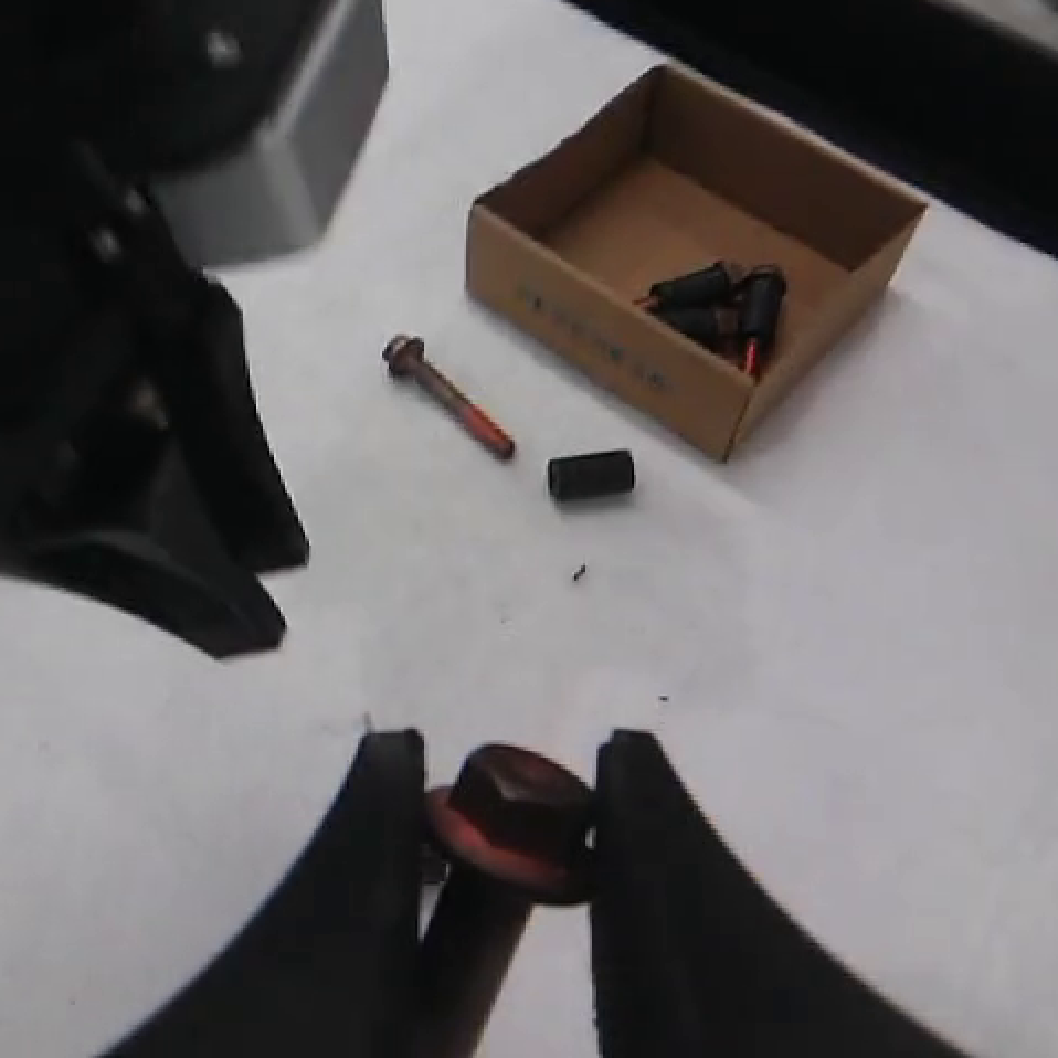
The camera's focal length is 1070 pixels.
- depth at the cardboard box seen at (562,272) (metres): 0.463
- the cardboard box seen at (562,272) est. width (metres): 0.162
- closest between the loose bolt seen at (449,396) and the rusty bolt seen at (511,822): rusty bolt
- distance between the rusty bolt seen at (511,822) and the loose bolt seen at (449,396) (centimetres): 38.4
